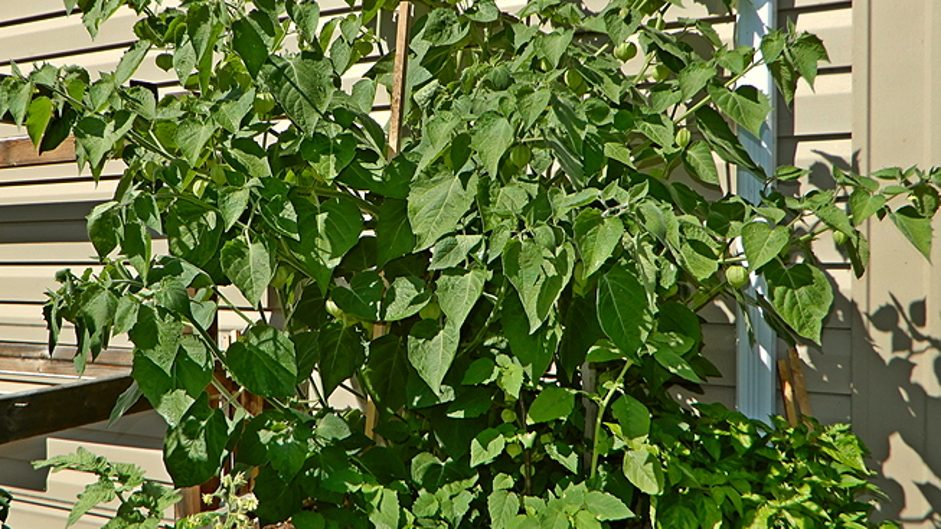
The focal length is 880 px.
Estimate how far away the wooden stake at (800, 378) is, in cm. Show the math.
Endpoints: (791, 348), (805, 417)
Physical span: about 14.1 cm
Span in pixels = sqrt((805 - 791)^2 + (417 - 348)^2) = 70 px
Depth = focal length * physical span / span in pixels = 880 * 14.1 / 70 = 177.3 cm
